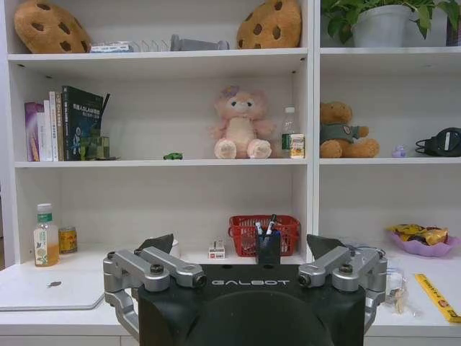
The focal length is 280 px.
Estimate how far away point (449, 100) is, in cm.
110.8
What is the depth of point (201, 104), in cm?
113.8
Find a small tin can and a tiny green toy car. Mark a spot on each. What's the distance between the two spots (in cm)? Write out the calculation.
Small tin can: pixel (68, 240), depth ≈ 103.9 cm
Tiny green toy car: pixel (171, 156), depth ≈ 99.1 cm
Difference in the image plane ≈ 49.9 cm
Depth difference = 103.9 - 99.1 = 4.8 cm
Distance = sqrt(difference in the image plane^2 + depth difference^2) = sqrt(49.9^2 + 4.8^2) = 50.1 cm
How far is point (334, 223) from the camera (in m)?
1.155
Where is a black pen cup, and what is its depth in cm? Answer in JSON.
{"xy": [268, 247], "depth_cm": 89.6}
